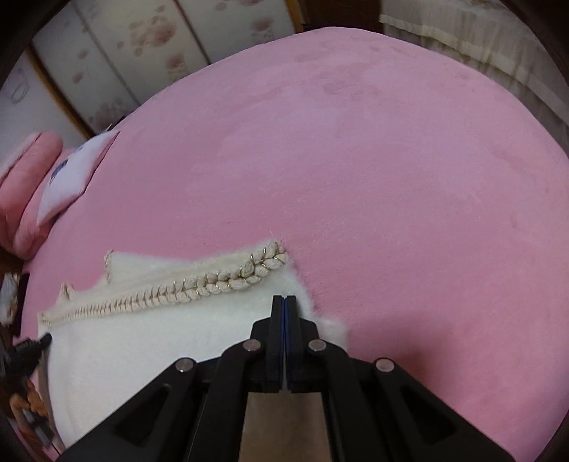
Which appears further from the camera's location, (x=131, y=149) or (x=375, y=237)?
(x=131, y=149)

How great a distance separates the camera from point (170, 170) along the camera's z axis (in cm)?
23.7

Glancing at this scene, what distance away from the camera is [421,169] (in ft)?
0.409

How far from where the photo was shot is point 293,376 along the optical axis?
6.6 centimetres

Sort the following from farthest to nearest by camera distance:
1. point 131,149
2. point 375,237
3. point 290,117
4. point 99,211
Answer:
point 131,149 > point 99,211 > point 290,117 > point 375,237

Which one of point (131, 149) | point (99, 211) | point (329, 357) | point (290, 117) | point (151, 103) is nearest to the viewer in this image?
point (329, 357)

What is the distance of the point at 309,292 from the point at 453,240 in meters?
0.089

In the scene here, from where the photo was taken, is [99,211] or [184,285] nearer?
[184,285]

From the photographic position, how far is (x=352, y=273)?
0.367 ft

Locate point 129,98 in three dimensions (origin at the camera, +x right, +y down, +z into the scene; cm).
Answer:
(-132.4, -123.2, 118.3)

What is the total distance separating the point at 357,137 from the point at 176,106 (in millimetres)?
490

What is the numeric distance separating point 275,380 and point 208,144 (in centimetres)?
25.4

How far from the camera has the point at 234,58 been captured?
53.4 centimetres

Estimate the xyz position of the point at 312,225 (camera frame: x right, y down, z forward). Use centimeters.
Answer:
(1.6, -1.1, 13.3)

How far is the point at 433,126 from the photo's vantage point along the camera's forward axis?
0.139 m

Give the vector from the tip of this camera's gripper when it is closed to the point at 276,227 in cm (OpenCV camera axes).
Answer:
(-0.7, -4.7, 1.1)

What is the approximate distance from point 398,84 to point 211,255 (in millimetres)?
278

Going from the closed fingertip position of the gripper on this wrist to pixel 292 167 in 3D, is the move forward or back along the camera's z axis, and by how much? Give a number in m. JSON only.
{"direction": "forward", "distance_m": 0.033}

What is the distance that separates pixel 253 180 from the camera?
0.559 feet

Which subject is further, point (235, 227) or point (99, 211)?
point (99, 211)

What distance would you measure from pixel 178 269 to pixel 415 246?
6.38 inches

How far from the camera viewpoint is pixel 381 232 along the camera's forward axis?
11.5 centimetres

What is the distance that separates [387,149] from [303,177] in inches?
2.74

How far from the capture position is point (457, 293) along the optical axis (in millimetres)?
85

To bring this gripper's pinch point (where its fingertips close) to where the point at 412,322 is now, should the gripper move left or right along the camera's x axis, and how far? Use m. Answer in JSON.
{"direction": "right", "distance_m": 0.061}

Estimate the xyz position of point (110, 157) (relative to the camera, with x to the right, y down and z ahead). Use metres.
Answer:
(-0.526, -0.257, 0.459)

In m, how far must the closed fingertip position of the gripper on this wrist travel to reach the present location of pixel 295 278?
0.019
